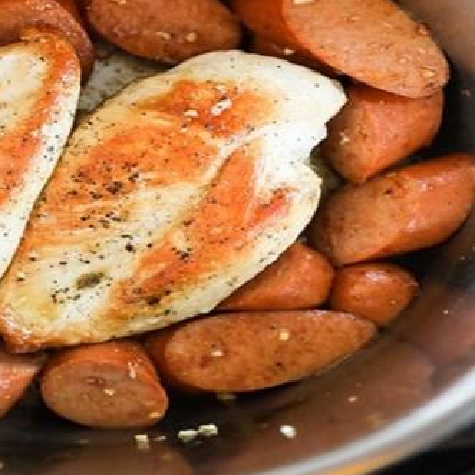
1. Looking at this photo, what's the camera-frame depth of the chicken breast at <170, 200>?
About 502 millimeters.
